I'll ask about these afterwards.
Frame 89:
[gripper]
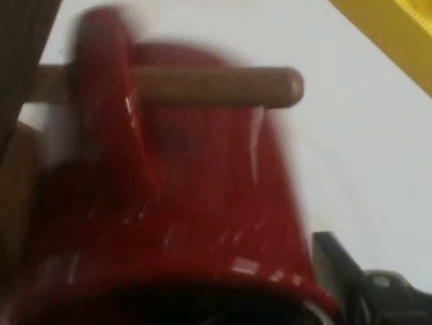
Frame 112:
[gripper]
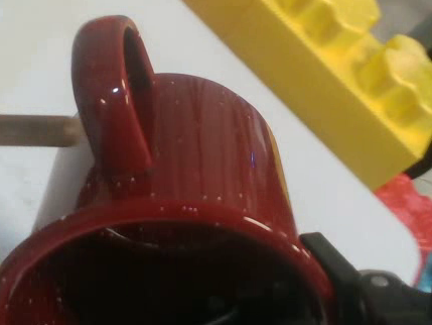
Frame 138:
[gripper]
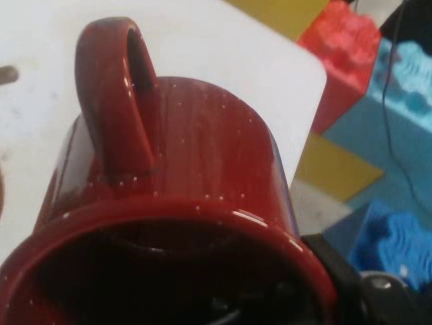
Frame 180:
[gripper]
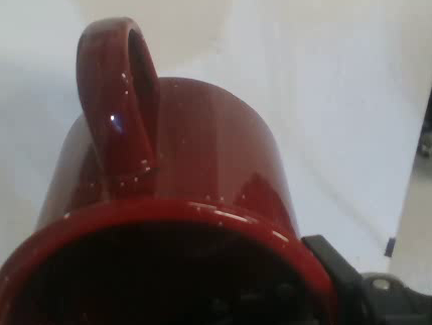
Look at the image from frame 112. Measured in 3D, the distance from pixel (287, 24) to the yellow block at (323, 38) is five centimetres.
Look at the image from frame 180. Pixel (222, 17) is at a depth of thirty-four centimetres.
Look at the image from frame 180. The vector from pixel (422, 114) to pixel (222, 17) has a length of thirteen centimetres.
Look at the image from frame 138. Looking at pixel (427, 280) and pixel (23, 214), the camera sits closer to pixel (23, 214).
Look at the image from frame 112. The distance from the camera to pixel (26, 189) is thirty-five centimetres.
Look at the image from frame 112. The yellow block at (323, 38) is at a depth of eighty centimetres.
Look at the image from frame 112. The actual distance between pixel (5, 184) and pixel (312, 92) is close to fifty-four centimetres.
